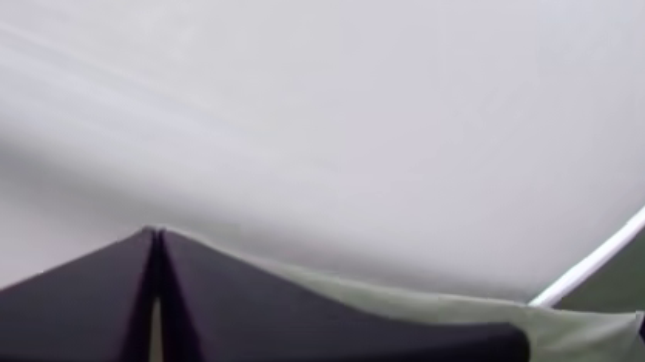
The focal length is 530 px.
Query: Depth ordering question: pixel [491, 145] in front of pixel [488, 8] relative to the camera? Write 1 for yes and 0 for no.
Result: 0
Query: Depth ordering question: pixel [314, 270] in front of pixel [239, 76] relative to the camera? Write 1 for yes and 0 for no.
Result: 0
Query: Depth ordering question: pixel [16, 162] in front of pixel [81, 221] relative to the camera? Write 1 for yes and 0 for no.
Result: 1
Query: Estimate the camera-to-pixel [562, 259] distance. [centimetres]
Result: 102.5 cm
